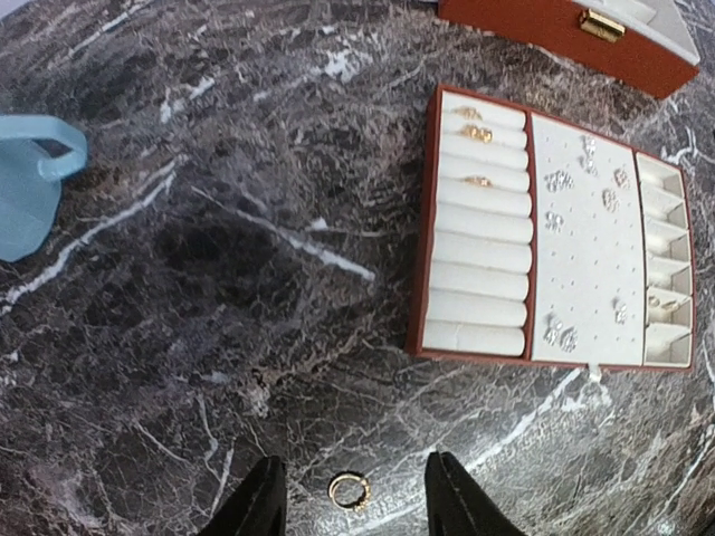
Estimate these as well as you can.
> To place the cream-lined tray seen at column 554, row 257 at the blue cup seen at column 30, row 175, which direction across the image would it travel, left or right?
left
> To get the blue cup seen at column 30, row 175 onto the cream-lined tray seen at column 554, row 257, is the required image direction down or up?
down
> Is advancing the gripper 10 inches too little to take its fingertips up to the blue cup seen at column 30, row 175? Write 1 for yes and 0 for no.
0
